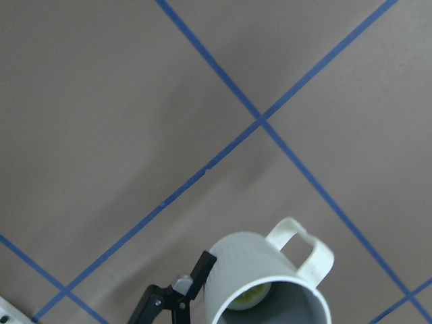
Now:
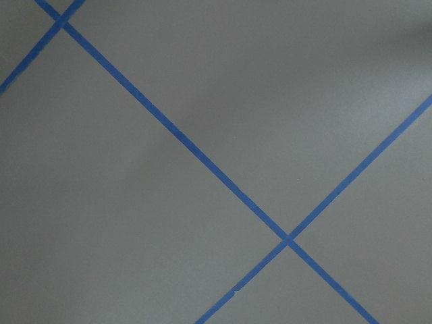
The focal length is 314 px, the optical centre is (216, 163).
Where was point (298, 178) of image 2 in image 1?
[275, 55]
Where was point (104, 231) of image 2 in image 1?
[77, 98]
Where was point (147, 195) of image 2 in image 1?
[121, 63]
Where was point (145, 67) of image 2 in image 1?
out of view
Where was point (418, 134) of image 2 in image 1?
[399, 17]
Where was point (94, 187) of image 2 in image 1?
[67, 50]
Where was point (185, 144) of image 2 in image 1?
[162, 9]
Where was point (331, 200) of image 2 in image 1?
[306, 82]
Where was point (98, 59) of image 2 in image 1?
out of view
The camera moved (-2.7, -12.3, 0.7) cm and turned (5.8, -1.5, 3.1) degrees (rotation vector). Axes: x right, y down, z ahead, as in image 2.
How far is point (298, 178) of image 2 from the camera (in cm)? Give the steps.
In image 1: (275, 55)
Lens distortion: small
With the camera's turn undone = (275, 55) rotated by (-5.8, 1.5, -3.1) degrees = (277, 86)
Shift in y = 86 - 178 = -92 px
Pixels from centre = 86 - 163 = -77 px
Depth = (focal length * move down - pixels from centre * move ahead) / shift = (314 * (-12.3) - (-77) * 0.7) / (-92) = (-3862.2 - (-53.9)) / (-92) = -3808.3 / (-92) = 41.4 cm
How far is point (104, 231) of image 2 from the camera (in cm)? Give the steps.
In image 1: (77, 98)
Lens distortion: small
With the camera's turn undone = (77, 98) rotated by (-5.8, 1.5, -3.1) degrees = (86, 138)
Shift in y = 138 - 231 = -93 px
Pixels from centre = 138 - 163 = -25 px
Depth = (focal length * move down - pixels from centre * move ahead) / shift = (314 * (-12.3) - (-25) * 0.7) / (-93) = (-3862.2 - (-17.5)) / (-93) = -3844.7 / (-93) = 41.3 cm
